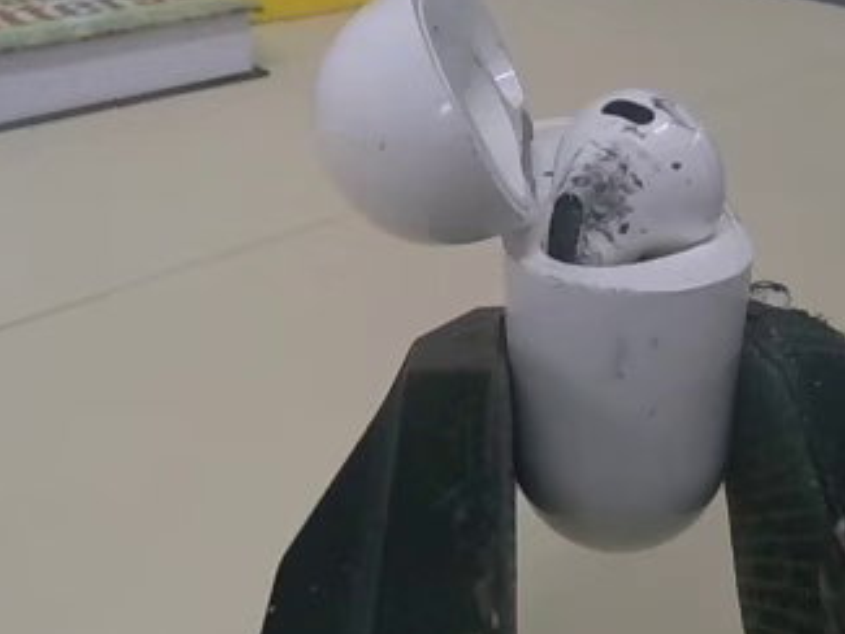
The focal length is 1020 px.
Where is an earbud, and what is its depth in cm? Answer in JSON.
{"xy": [640, 170], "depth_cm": 7.6}
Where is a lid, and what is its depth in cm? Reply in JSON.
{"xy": [419, 113], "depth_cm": 7.1}
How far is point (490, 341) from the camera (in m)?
0.08
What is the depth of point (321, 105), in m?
0.08
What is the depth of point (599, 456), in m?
0.08
